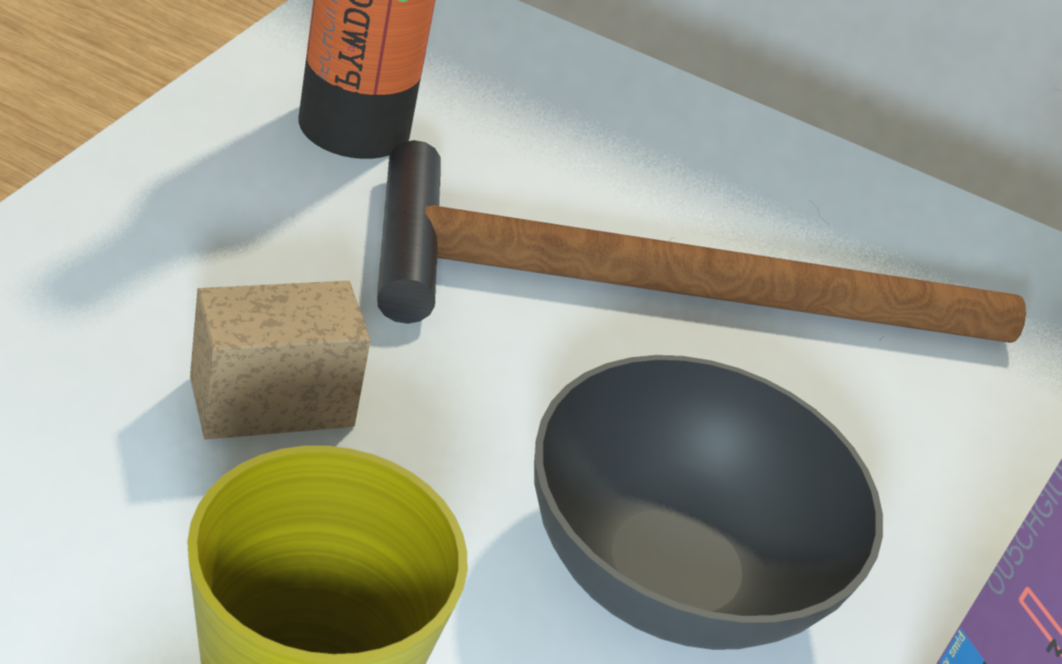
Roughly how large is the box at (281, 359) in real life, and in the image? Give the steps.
Physical span ≈ 7.4 cm
Endpoints: (191, 364), (367, 355)
Apparent span = √((367 − 191)² + (364 − 355)²) = 176 px
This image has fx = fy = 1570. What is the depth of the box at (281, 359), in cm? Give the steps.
Distance = focal length × physical span ÷ apparent span = 1570 × 7.4 ÷ 176 = 66.0 cm
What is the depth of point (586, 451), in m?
0.66
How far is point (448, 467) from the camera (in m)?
0.66
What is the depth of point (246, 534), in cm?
52.6
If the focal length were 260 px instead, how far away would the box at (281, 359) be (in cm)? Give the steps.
Distance = focal length × physical span ÷ apparent span = 260 × 7.4 ÷ 176 = 10.9 cm
